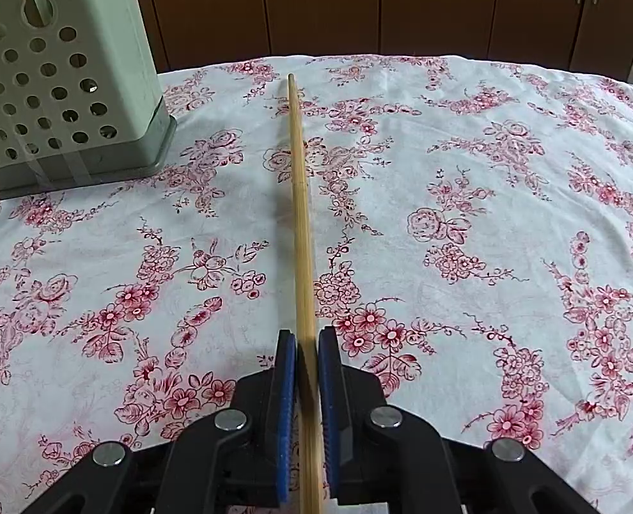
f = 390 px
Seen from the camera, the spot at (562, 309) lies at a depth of 5.3 in.
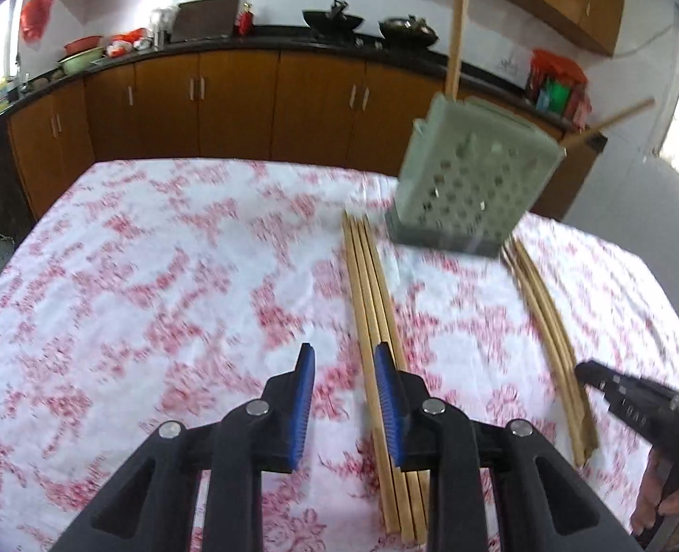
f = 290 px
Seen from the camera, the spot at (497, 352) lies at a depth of 7.9 in.
